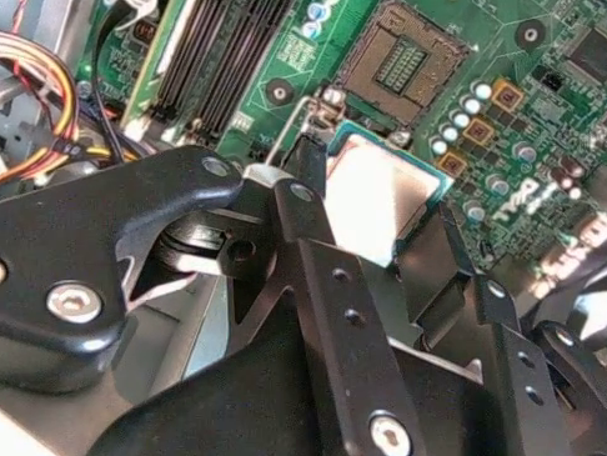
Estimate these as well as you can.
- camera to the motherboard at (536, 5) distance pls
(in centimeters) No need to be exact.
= 19
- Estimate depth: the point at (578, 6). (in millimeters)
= 187
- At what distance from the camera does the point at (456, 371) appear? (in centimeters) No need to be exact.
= 9
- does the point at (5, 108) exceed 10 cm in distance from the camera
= Yes
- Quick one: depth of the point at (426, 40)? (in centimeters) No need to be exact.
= 20
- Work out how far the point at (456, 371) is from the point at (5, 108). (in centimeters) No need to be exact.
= 24
